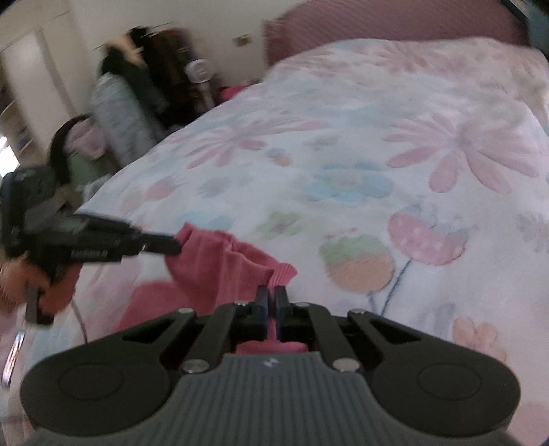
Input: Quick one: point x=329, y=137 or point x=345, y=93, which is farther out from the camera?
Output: point x=345, y=93
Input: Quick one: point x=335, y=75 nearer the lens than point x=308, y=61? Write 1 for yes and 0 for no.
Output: 1
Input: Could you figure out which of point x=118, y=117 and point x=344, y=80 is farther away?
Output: point x=118, y=117
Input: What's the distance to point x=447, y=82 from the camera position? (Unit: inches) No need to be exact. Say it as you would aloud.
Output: twenty-seven inches
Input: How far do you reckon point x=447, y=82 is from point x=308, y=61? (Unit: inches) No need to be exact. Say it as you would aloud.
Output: thirty-three inches
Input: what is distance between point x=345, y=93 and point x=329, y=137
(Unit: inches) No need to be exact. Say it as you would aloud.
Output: seventeen inches
